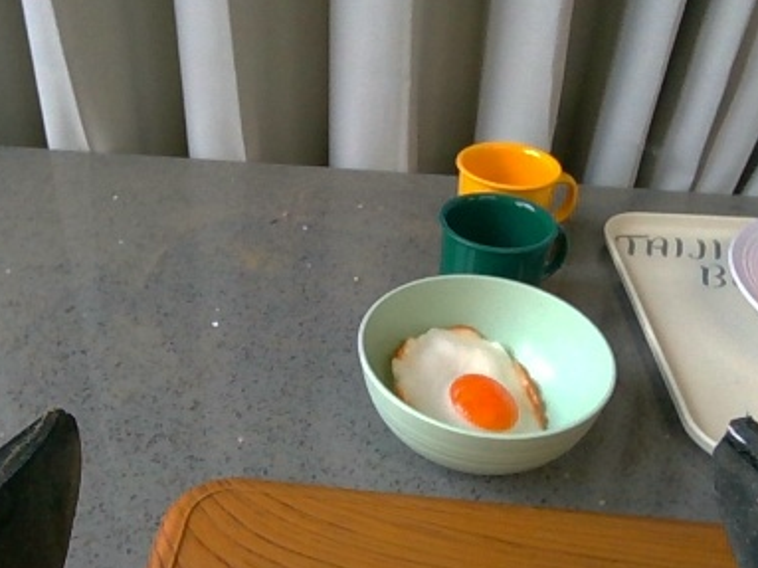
[request] Should the jaws be shifted right to match up with the fried egg? True or false?
[reply] true
[request] Estimate how much forward motion is left before the fingertips draw even with the fried egg. (Unit: cm) Number only.
[reply] 26.1
